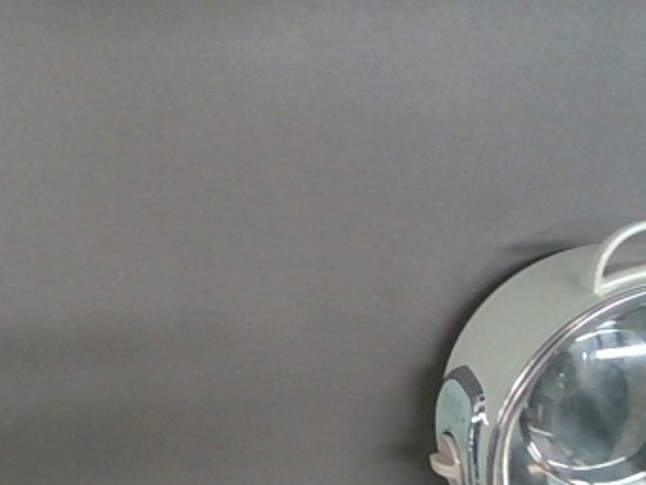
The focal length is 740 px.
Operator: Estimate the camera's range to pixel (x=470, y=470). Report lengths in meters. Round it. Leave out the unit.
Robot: 0.50
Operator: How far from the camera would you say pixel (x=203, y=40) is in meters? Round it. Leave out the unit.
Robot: 0.54
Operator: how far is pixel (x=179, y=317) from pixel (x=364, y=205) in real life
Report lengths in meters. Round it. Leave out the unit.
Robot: 0.17
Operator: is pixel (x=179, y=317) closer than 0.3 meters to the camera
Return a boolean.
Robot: False
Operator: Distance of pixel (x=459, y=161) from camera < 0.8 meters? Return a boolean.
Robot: True
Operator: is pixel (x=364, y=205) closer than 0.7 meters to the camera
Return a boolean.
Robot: True
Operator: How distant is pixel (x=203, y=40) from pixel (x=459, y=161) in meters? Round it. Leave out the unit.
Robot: 0.21
